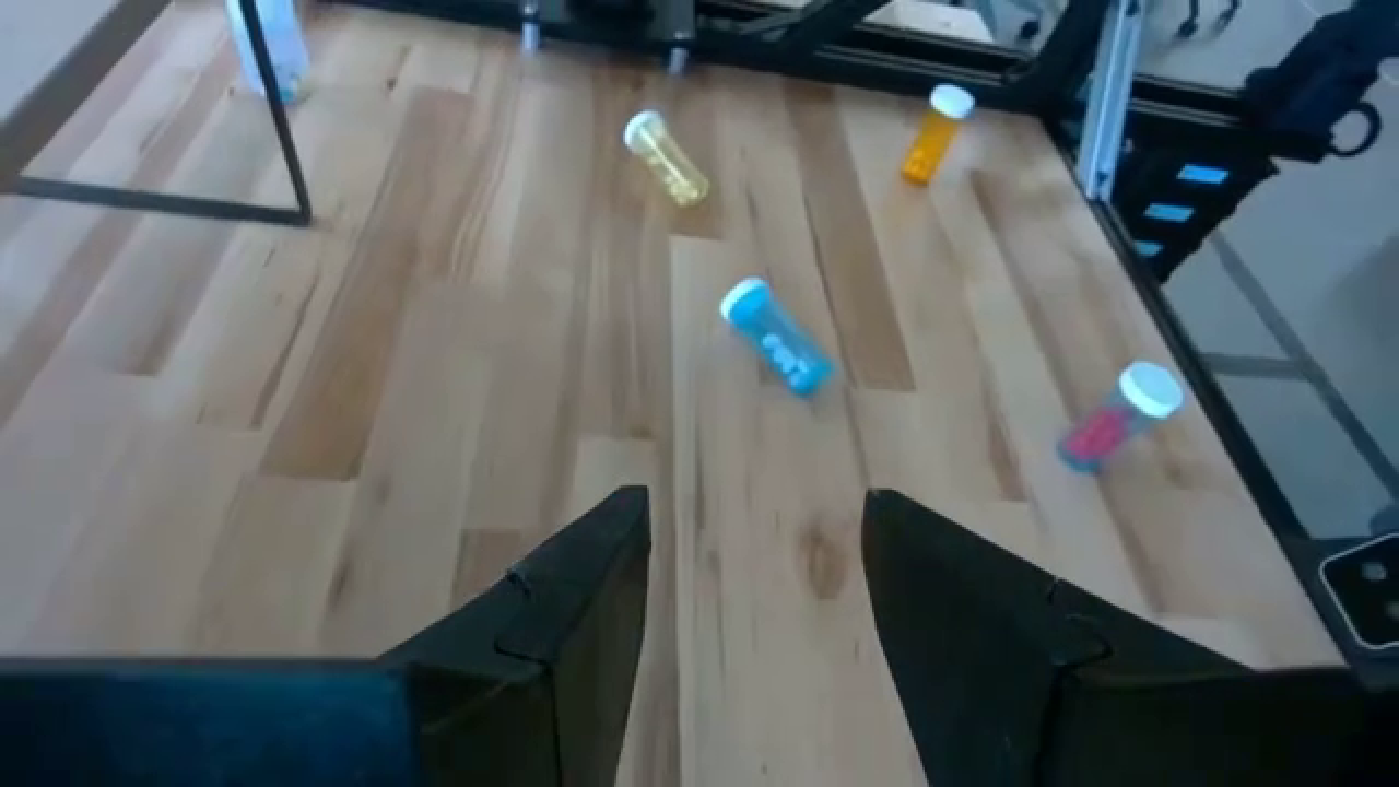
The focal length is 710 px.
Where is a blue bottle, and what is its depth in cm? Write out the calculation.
Position in the image: (750, 309)
Edge pixels: (734, 289), (821, 381)
Apparent span = √((821 - 734)² + (381 - 289)²) = 127 px
Physical span ≈ 6.5 cm
Distance = focal length · physical span / apparent span = 710 · 6.5 / 127 = 36.3 cm
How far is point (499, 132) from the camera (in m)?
0.442
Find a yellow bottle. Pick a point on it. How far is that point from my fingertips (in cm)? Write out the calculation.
Where the fingertips would meet: at (769, 523), depth ≈ 11.0 cm
Yellow bottle: at (648, 138), depth ≈ 43.8 cm
Forward = object depth - fingertip depth = 43.8 - 11.0 = 32.8 cm
Right of the fingertips ≈ -4.5 cm
Down from the fingertips ≈ -18.1 cm
Total distance = √(forward² + right² + down²) = √(32.8² + (-4.5)² + (-18.1)²) = 37.7 cm
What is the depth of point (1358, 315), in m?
2.163
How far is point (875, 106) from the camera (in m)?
0.553
